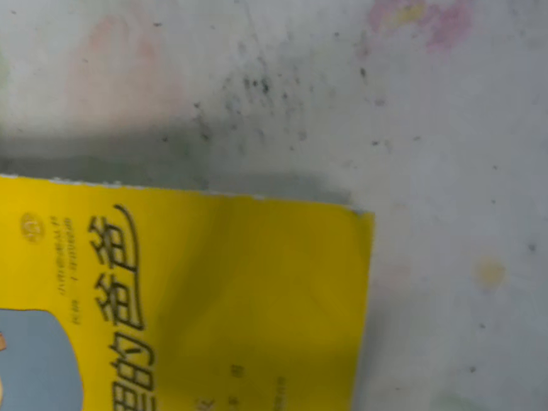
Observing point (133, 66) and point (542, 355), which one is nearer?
point (542, 355)

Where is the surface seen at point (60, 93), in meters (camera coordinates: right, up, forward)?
(-0.078, 0.037, 0.154)

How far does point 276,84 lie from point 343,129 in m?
0.025

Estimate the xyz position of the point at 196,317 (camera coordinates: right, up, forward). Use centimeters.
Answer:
(-2.2, -3.0, 11.4)

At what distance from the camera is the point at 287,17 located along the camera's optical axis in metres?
0.143

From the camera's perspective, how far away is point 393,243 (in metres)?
0.129

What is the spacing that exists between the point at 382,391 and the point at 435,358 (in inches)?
0.68

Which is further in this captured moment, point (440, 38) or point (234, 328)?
point (440, 38)

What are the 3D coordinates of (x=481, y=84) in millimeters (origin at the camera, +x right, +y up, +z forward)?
(55, 29, 131)

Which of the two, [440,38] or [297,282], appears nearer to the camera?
[297,282]

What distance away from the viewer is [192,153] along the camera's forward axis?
143 mm

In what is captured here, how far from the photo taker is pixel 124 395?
117mm

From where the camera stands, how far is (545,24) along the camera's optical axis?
0.428 ft

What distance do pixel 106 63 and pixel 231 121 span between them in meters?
0.051

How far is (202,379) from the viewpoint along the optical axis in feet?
0.371

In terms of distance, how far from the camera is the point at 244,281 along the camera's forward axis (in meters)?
0.113

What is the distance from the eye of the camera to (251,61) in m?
0.143

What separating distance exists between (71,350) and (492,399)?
124mm

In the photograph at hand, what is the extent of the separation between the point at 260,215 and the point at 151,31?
0.078 m

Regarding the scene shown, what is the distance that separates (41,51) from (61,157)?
38 millimetres

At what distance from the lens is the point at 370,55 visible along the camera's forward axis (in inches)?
5.40
